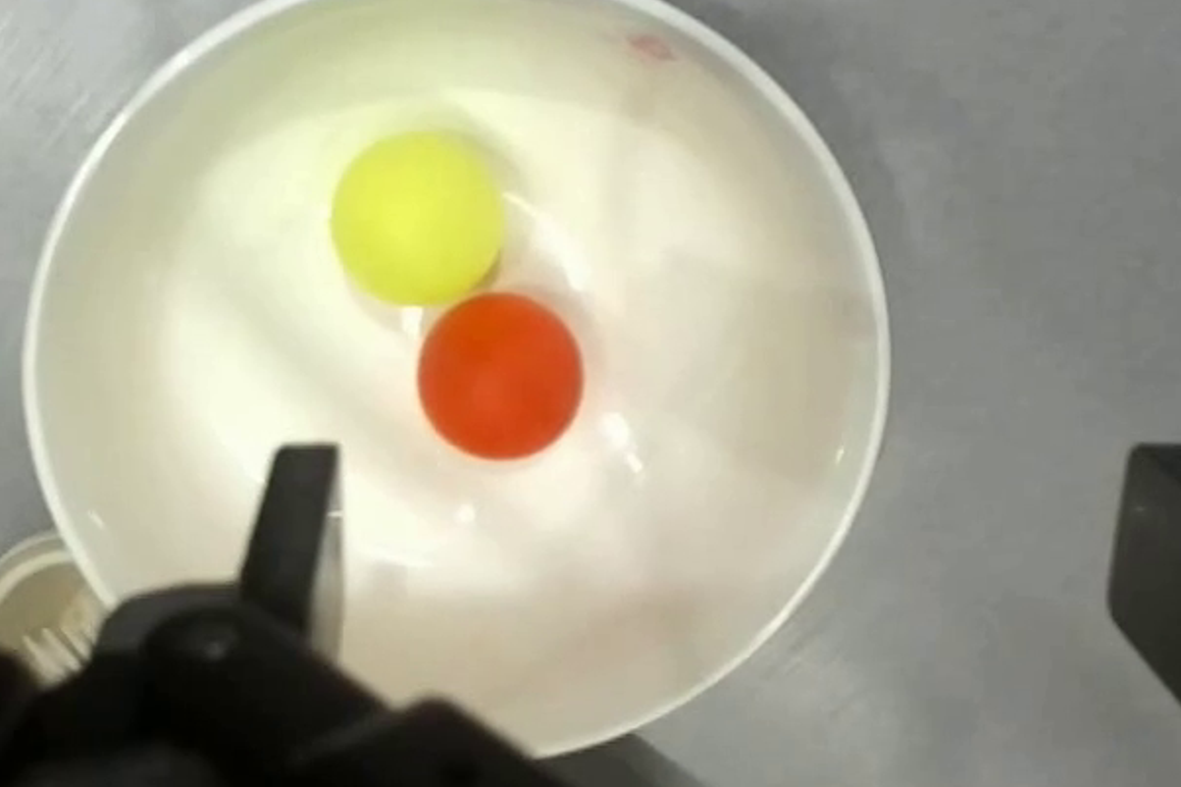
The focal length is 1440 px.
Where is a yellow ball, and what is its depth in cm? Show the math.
Pixel: (418, 220)
Edges: (399, 134), (437, 307)
Size in the image = √((437 - 399)² + (307 - 134)²) = 177 px
Actual size ≈ 4.0 cm
Distance = focal length × actual size / size in the image = 1440 × 4.0 / 177 = 32.5 cm
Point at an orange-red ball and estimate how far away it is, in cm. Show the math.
Pixel: (501, 373)
Edges: (500, 291), (500, 460)
Size in the image = 460 - 291 = 169 px
Actual size ≈ 3.9 cm
Distance = focal length × actual size / size in the image = 1440 × 3.9 / 169 = 33.2 cm
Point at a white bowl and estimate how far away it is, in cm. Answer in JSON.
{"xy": [732, 342], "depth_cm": 33.3}
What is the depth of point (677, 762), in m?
0.409
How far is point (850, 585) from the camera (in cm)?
39.2
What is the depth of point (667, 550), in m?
0.341
